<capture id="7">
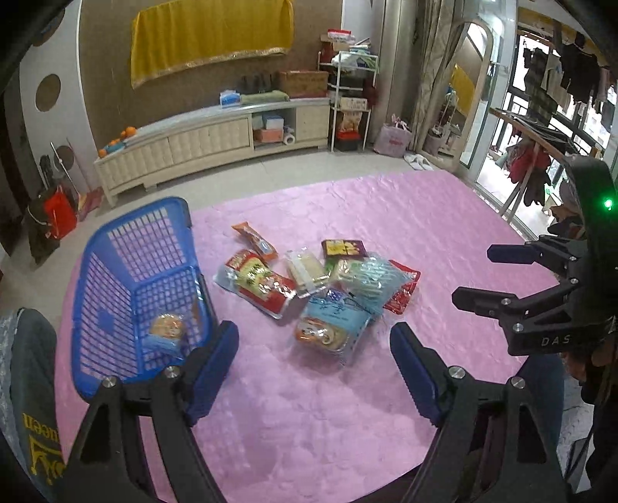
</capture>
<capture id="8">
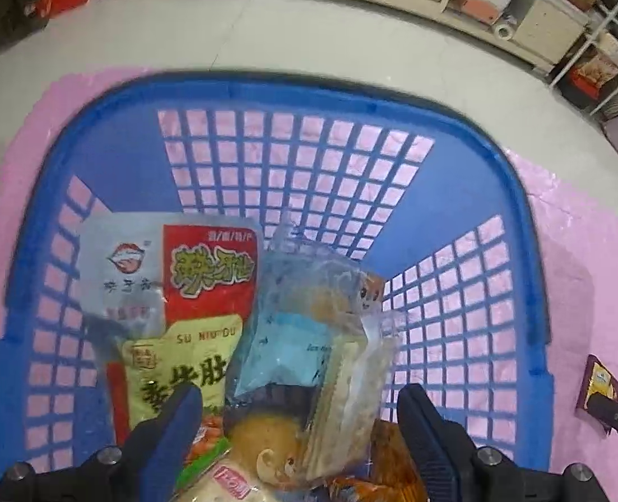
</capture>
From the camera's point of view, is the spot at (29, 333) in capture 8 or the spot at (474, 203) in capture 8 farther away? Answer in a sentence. I think the spot at (474, 203) in capture 8.
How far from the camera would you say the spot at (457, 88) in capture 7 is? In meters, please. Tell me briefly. Roughly 1.871m from the viewpoint.
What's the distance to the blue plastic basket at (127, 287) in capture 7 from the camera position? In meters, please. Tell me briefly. Somewhere near 0.306m.
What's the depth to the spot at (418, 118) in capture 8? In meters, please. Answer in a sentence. The spot at (418, 118) in capture 8 sits about 0.120m away.
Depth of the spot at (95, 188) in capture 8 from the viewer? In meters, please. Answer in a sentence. The camera is 0.112m from the spot at (95, 188) in capture 8.
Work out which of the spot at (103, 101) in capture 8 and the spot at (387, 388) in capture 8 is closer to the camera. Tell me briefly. Going with the spot at (103, 101) in capture 8.
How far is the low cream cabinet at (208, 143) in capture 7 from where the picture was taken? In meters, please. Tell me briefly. 1.311m from the camera.
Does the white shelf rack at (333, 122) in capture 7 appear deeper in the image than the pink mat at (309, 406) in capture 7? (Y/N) Y
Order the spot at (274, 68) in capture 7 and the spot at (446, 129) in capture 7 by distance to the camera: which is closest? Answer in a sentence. The spot at (274, 68) in capture 7 is closer to the camera.
